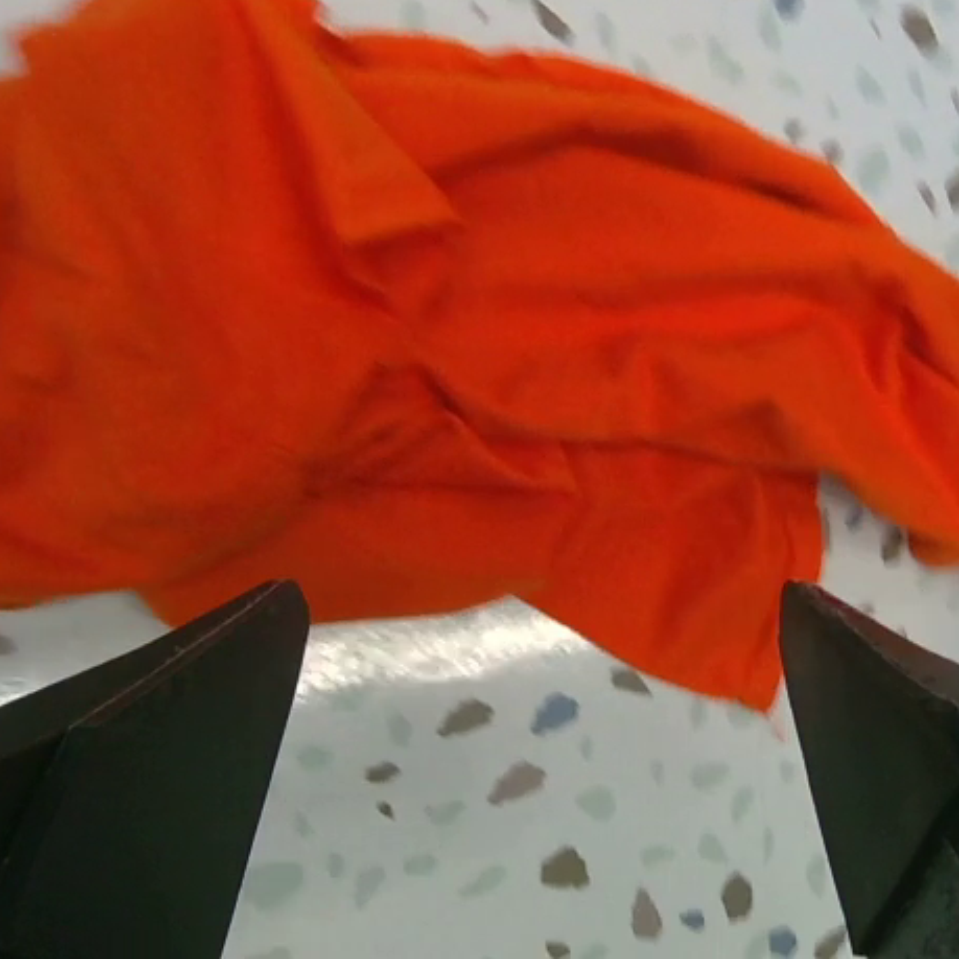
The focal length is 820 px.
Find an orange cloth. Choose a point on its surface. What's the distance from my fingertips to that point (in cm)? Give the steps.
Where the fingertips would meet: pixel (538, 599), depth ≈ 14.8 cm
Orange cloth: pixel (400, 322), depth ≈ 23.2 cm
Forward = object depth - fingertip depth = 23.2 - 14.8 = 8.4 cm
Right of the fingertips ≈ -4.4 cm
Down from the fingertips ≈ -6.5 cm
Distance = sqrt(forward^2 + right^2 + down^2) = sqrt(8.4^2 + (-4.4)^2 + (-6.5)^2) = 11.5 cm
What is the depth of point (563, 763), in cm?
28.7
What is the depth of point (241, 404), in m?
0.197
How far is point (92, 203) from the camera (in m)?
0.192
